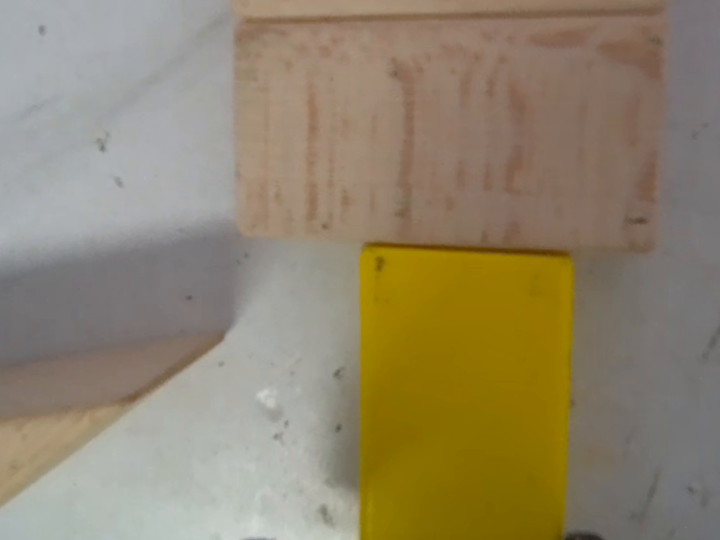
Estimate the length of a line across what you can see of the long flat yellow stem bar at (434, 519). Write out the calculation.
Actual size ≈ 2.9 cm
Opposite edges: (359, 519), (563, 520)
Size in the image = sqrt((563 - 359)^2 + (520 - 519)^2) = 204 px
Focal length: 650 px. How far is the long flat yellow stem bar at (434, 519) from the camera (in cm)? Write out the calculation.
Distance from the camera = focal length * actual size / size in the image = 650 * 2.9 / 204 = 9.2 cm
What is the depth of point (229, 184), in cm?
11.0
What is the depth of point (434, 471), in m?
0.091
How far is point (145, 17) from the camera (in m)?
0.109
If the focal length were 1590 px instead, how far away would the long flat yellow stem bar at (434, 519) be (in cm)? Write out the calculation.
Distance from the camera = focal length * actual size / size in the image = 1590 * 2.9 / 204 = 22.6 cm
